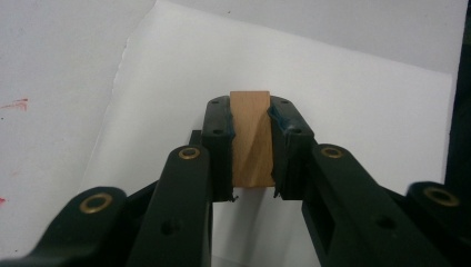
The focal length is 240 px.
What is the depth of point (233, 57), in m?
0.119
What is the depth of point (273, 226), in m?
0.103
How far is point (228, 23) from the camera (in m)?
0.123
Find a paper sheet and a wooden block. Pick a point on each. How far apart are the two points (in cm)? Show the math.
Paper sheet: pixel (354, 111), depth: about 11.4 cm
Wooden block: pixel (252, 138), depth: about 9.7 cm
Gap in the image plane: about 5.1 cm
Depth gap = 11.4 - 9.7 = 1.7 cm
Straight-line distance = sqrt(gap in the image plane^2 + depth gap^2) = sqrt(5.1^2 + 1.7^2) = 5.4 cm
